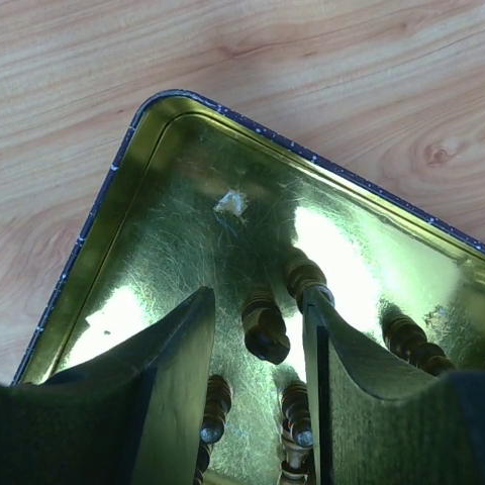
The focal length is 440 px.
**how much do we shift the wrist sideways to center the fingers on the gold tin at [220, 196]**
0.6 in to the left.

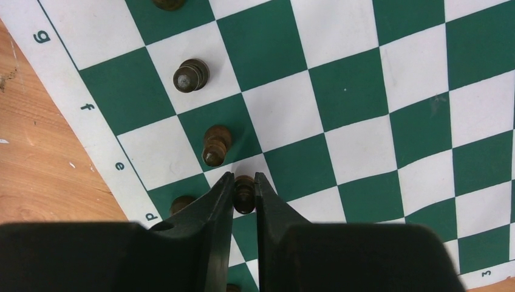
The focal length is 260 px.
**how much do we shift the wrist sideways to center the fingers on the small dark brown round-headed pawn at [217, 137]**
0.5 in to the left.

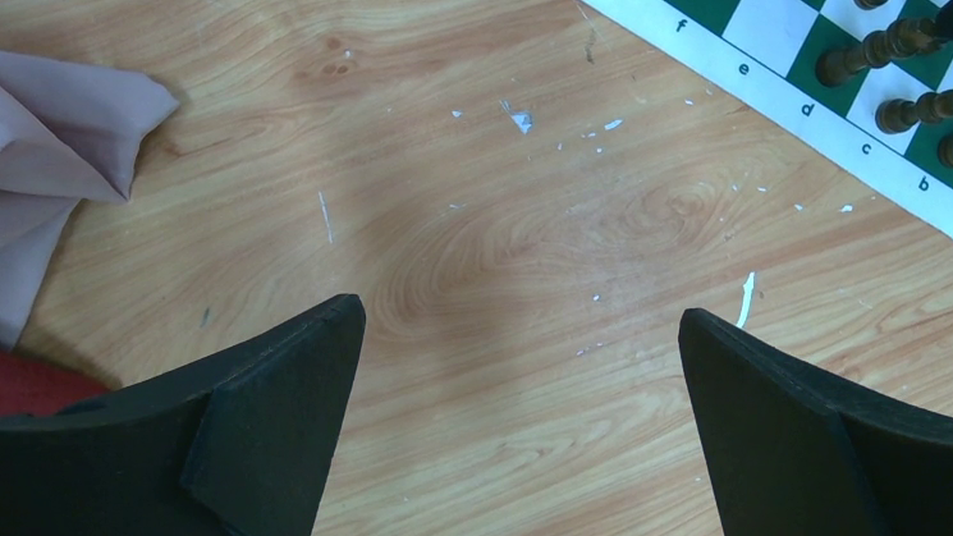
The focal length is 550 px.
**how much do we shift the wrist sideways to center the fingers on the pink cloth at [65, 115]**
6.6 in to the left.

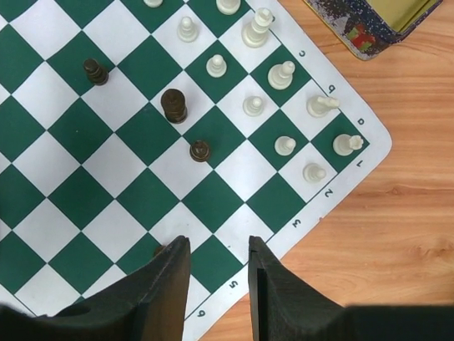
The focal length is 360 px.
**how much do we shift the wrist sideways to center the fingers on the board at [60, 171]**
5.1 in to the left.

